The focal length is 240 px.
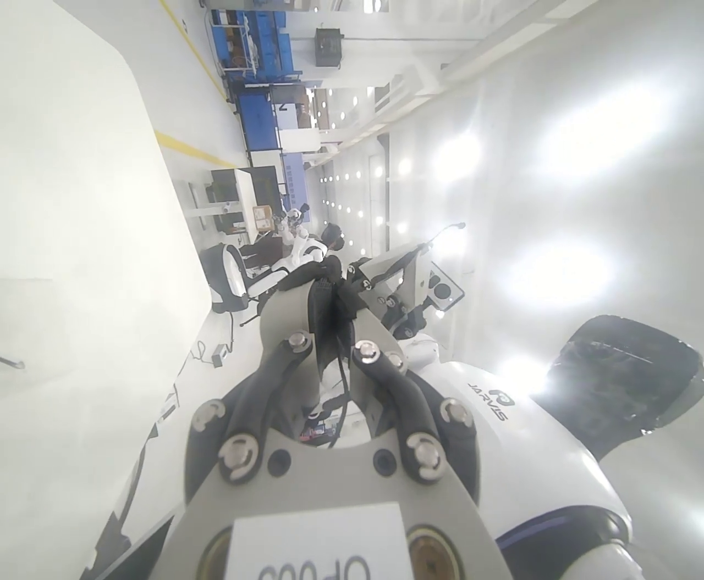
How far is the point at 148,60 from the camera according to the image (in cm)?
202.6

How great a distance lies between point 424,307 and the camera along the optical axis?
0.279 m

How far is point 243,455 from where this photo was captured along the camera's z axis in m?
0.063

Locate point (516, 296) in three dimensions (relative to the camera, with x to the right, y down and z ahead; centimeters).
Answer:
(220.1, 10.3, 304.0)

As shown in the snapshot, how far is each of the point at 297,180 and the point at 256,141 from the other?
1253mm

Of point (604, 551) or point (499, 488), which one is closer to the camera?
point (604, 551)

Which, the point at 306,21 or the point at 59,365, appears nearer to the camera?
the point at 59,365

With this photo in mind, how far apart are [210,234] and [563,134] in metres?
3.661

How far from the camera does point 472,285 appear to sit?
12.715ft

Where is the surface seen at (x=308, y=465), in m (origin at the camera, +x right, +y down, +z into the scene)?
(-0.008, 0.046, 0.063)

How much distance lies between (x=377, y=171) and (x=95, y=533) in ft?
22.981

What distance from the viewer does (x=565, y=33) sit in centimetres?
220.3

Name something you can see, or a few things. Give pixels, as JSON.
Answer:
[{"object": "thin black strip", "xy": [345, 404]}]

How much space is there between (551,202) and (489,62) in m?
2.004

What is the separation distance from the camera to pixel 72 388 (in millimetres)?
257

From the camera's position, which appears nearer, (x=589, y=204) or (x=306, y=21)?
(x=589, y=204)

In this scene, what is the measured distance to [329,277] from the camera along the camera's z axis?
5.55 inches

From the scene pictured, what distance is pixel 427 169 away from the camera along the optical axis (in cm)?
458.8
